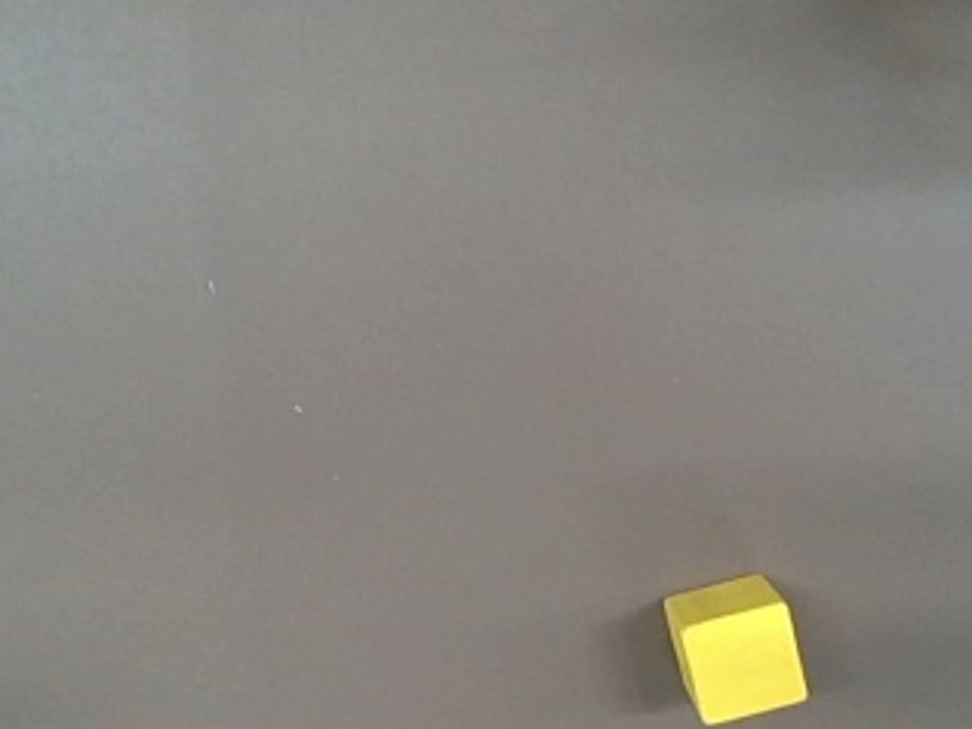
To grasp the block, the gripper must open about 2.1 inches.
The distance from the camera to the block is 20.7 inches.
